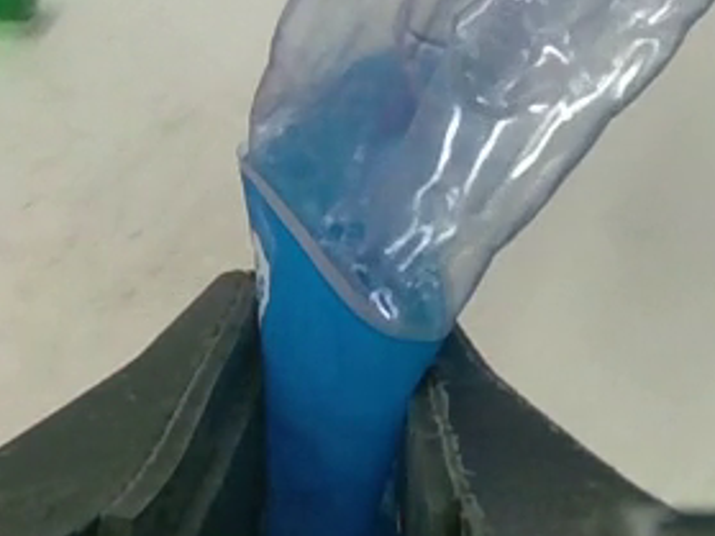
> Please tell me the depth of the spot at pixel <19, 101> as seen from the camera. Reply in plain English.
The distance between the camera and the spot at pixel <19, 101> comes out to 695 millimetres.
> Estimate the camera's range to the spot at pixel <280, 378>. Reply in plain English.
The z-distance from the camera to the spot at pixel <280, 378> is 114 millimetres.
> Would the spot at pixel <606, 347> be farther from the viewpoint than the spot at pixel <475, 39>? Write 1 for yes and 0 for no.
1
